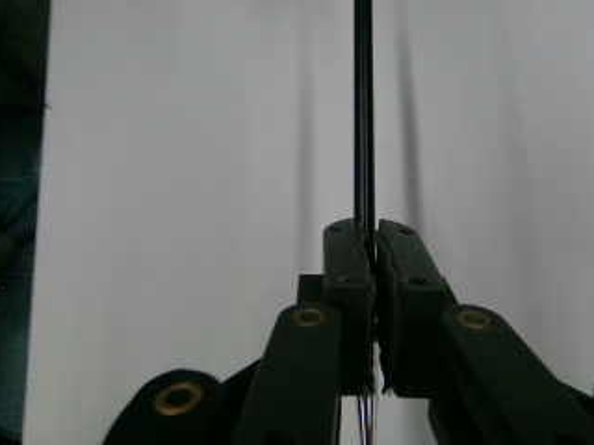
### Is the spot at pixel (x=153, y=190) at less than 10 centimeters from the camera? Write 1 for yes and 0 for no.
0

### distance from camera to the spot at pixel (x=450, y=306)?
About 7.6 centimeters.

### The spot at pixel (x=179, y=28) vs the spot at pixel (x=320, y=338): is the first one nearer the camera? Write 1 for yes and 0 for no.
0

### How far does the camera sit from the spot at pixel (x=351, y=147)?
About 17.9 centimeters.

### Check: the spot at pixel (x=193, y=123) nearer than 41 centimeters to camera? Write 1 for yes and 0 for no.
1

